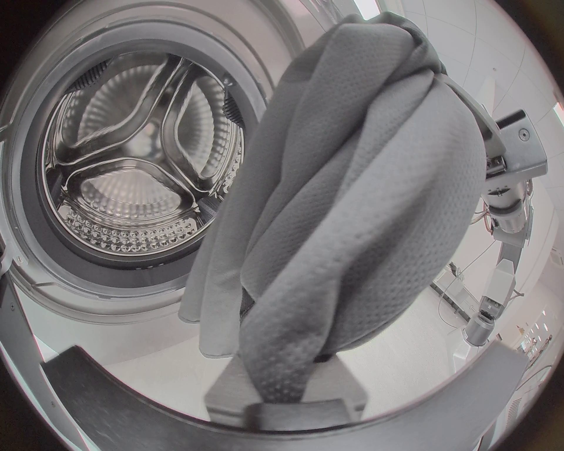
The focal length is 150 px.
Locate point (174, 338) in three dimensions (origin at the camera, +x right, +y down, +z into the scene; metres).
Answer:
(-0.282, 0.298, 0.290)

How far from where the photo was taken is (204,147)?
387 mm

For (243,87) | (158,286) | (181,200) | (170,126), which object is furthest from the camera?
(181,200)

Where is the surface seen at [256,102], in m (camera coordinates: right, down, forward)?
(-0.026, -0.129, 0.131)

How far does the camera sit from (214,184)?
1.593ft

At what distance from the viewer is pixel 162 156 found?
12.01 inches

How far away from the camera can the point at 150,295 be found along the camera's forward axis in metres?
0.178

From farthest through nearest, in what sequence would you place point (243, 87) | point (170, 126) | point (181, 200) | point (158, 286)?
point (181, 200) > point (170, 126) > point (158, 286) > point (243, 87)

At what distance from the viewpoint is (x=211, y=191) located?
1.591ft

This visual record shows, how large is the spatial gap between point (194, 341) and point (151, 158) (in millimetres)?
530

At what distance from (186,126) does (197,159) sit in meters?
0.103

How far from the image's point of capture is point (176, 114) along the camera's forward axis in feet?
0.866

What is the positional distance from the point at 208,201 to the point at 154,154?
20.2 cm

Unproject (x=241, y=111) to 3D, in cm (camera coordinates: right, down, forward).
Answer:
(-4.8, -13.6, 15.3)

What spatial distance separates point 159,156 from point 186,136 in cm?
8.6

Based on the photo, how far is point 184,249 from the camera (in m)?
0.252

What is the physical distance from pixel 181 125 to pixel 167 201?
0.218m

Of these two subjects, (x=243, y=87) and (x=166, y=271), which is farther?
(x=166, y=271)

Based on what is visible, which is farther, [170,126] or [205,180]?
[205,180]

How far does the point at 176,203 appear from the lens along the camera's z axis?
0.411 meters

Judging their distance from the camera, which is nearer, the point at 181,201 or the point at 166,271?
the point at 166,271

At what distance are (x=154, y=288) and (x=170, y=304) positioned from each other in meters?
0.061

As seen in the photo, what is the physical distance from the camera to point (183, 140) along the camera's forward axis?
0.319m
